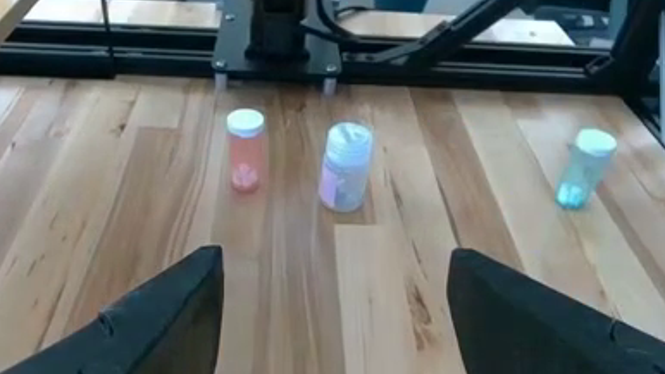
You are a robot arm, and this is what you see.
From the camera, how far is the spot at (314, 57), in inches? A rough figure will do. Depth: 22 inches.
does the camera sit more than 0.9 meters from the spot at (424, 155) no
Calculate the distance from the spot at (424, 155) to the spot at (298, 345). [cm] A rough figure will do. approx 22 centimeters
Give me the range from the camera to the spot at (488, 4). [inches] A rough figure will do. Its depth is about 20 inches.
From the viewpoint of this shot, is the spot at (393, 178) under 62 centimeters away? yes
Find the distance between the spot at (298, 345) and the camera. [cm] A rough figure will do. Somewhere near 33 centimeters.
